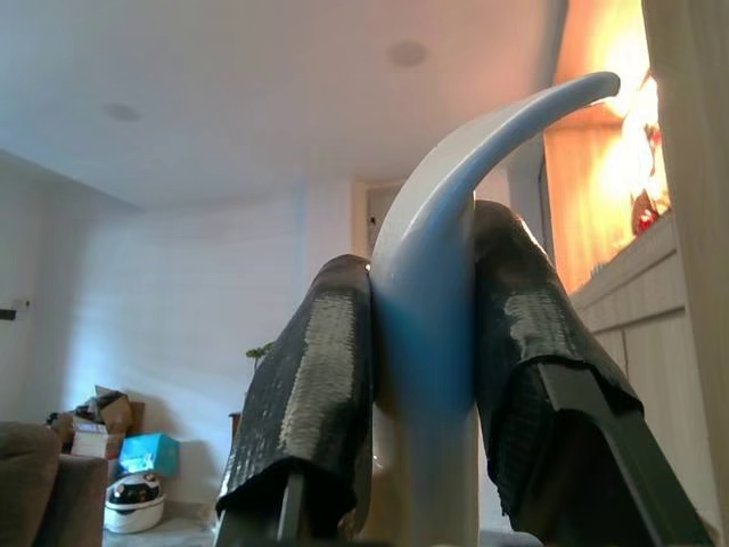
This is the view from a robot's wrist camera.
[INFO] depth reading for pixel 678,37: 916 millimeters.
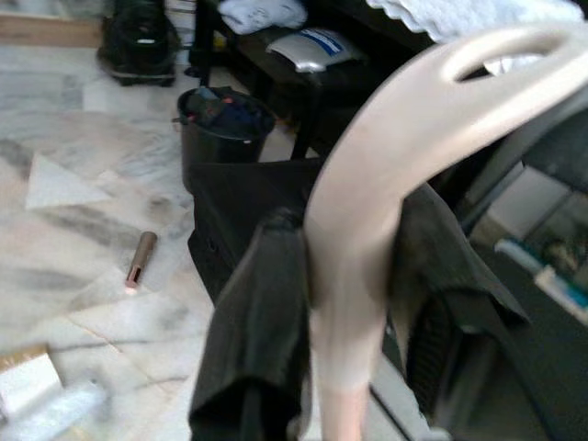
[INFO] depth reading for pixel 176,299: 941 millimeters.
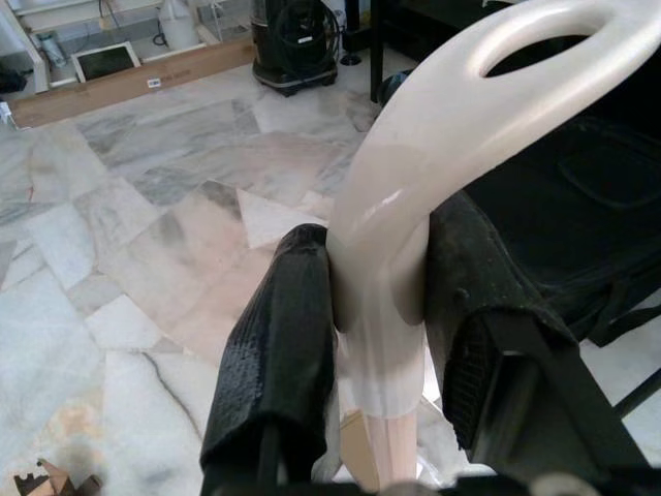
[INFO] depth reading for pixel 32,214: 1301 millimeters.
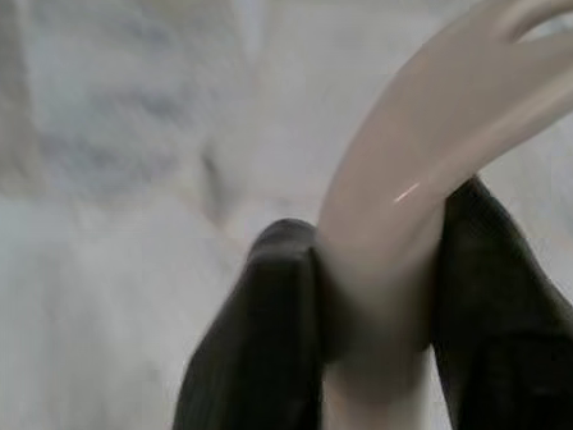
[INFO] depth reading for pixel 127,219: 754 millimeters.
